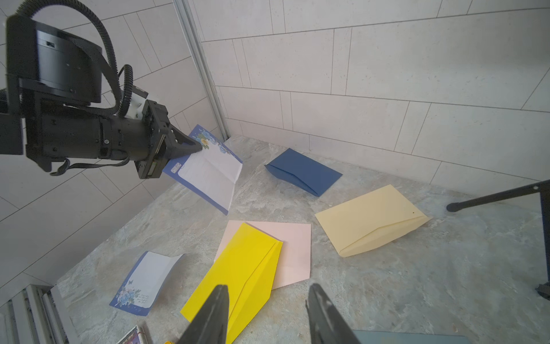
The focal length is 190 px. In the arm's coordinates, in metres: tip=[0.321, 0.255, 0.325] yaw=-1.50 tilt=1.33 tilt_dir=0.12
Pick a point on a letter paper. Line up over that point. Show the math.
Letter paper: at (208, 176)
Where the gripper would land: below the picture
Error right in the picture ≈ -0.122 m
Error up in the picture ≈ 0.217 m
Picture right, in the arm's axes = (cos(yaw), sin(yaw)) = (cos(-1.50), sin(-1.50)) = (0.071, -0.997)
Picture up, in the arm's axes = (-sin(yaw), cos(yaw)) = (0.997, 0.071)
Move = error right * picture right + error up * picture up = -0.122 * (0.071, -0.997) + 0.217 * (0.997, 0.071) = (0.208, 0.137) m
Target = tip + move = (0.321, 0.255) + (0.208, 0.137) = (0.529, 0.392) m
Distance to move = sqrt(0.208^2 + 0.137^2) = 0.249 m
Lined up to begin with (within 0.02 m)? 0.249 >= 0.02, so no
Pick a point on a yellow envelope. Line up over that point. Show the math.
Yellow envelope: at (238, 273)
Where the gripper would land: below the picture
Error right in the picture ≈ -0.124 m
Error up in the picture ≈ 0.159 m
Picture right, in the arm's axes = (cos(yaw), sin(yaw)) = (cos(-1.50), sin(-1.50)) = (0.071, -0.997)
Picture up, in the arm's axes = (-sin(yaw), cos(yaw)) = (0.997, 0.071)
Move = error right * picture right + error up * picture up = -0.124 * (0.071, -0.997) + 0.159 * (0.997, 0.071) = (0.150, 0.135) m
Target = tip + move = (0.321, 0.255) + (0.150, 0.135) = (0.471, 0.390) m
Distance to move = sqrt(0.150^2 + 0.135^2) = 0.202 m
Lined up to begin with (within 0.02 m)? 0.202 >= 0.02, so no
